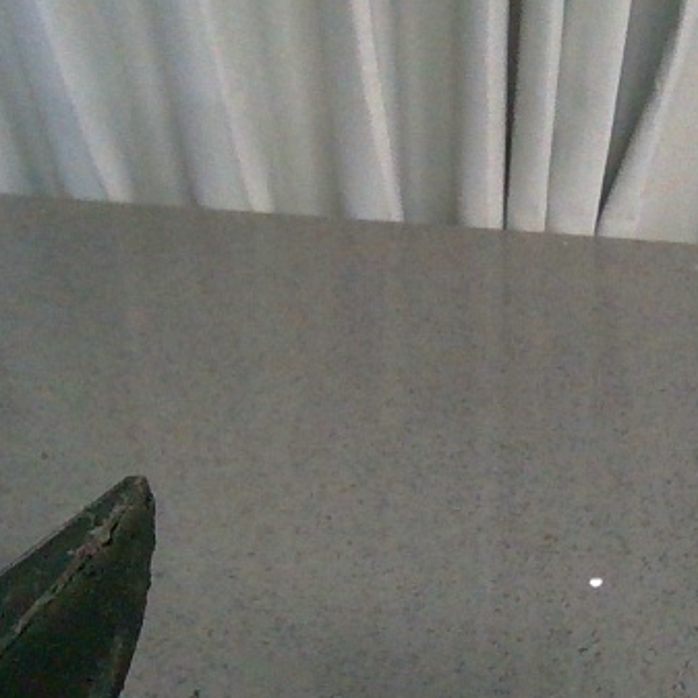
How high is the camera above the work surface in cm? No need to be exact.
30 centimeters

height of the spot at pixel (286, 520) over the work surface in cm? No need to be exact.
0 centimeters

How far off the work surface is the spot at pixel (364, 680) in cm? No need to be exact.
0 centimeters

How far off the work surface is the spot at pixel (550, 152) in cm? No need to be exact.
7 centimeters

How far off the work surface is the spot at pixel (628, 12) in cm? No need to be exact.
18 centimeters

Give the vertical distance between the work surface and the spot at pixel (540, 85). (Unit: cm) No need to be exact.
12 centimeters

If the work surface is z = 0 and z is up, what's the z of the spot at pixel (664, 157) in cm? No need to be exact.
7 centimeters

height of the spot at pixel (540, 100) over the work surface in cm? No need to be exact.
11 centimeters

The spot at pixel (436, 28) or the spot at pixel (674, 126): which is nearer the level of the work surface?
the spot at pixel (674, 126)

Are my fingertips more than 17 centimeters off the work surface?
yes

